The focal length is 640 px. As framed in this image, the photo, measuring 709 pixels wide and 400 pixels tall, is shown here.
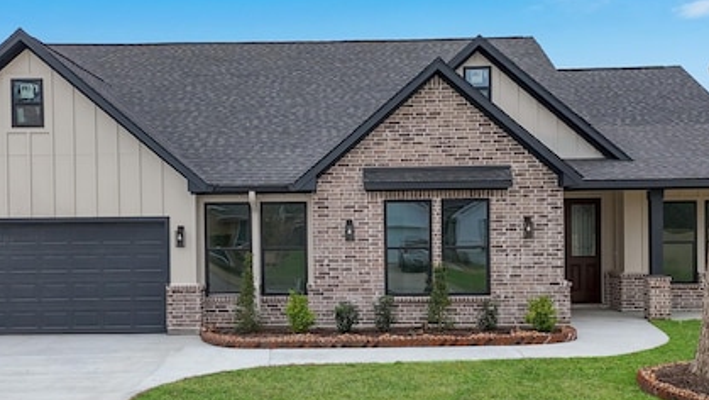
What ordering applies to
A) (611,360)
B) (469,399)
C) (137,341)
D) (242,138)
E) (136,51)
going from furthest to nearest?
(136,51) > (242,138) > (137,341) > (611,360) > (469,399)

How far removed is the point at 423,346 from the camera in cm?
1050

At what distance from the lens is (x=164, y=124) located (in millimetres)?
14132

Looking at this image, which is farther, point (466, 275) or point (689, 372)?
point (466, 275)

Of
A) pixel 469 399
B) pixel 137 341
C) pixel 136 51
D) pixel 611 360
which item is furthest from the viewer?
pixel 136 51

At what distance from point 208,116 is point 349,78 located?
3677mm

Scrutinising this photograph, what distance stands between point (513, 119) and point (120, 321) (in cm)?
865

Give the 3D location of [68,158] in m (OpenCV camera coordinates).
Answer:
(-5.31, -0.76, 11.83)

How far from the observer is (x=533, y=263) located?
11.8 m

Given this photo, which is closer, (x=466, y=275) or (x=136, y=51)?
(x=466, y=275)

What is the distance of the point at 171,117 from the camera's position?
14442 mm

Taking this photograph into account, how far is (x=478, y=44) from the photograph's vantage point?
44.3ft

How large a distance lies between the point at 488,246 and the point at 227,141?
585 cm

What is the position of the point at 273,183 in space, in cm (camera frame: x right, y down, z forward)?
(-153, -29, 1201)

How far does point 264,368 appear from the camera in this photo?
8781mm

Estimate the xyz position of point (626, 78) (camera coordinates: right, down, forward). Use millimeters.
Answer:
(7180, -3171, 17126)

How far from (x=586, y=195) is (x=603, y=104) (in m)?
2.99

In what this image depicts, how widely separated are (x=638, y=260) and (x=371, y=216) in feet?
20.1

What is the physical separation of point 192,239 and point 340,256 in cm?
282

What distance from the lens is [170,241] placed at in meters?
11.9

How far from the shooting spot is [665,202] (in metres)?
13.9

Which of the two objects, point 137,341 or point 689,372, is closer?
point 689,372

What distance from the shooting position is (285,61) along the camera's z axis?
55.6ft
